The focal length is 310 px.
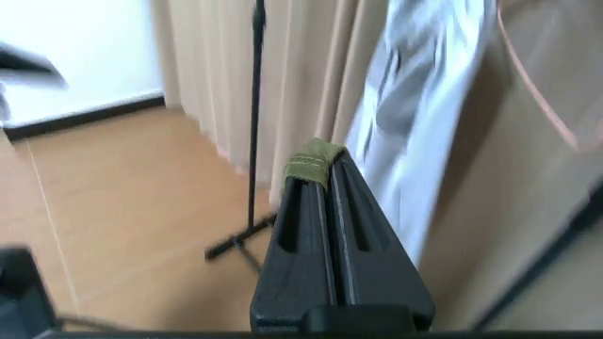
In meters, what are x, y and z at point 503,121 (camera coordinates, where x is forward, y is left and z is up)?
(0.574, -0.390, 0.096)

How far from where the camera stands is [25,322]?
0.452 meters

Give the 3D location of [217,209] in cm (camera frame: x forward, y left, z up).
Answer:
(134.1, 36.0, -17.0)

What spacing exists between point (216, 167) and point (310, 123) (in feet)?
2.527

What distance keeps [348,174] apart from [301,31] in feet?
2.468

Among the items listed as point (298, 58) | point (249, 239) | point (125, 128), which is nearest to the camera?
point (298, 58)

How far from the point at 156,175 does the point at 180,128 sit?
395mm

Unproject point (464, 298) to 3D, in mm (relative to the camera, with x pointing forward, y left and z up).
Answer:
(805, -440, -339)

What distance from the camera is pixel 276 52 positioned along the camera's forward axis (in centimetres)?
95.0

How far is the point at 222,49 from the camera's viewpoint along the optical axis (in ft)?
3.486

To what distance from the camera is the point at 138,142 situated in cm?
167.0

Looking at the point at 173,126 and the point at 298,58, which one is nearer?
the point at 298,58

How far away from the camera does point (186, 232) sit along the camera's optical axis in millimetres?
1257

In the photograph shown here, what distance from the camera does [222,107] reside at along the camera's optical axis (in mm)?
1243

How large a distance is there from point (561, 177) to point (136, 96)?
2.084 meters

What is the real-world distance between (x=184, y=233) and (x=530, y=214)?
1.154 metres

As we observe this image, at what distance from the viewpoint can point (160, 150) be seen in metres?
1.627

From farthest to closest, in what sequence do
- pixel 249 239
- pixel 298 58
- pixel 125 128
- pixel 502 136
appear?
pixel 125 128, pixel 249 239, pixel 298 58, pixel 502 136

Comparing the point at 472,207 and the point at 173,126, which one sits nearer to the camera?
the point at 472,207

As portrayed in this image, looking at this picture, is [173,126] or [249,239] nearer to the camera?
[249,239]

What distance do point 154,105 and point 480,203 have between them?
1917 millimetres

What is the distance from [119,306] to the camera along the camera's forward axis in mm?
1034

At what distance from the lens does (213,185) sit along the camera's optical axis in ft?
4.763
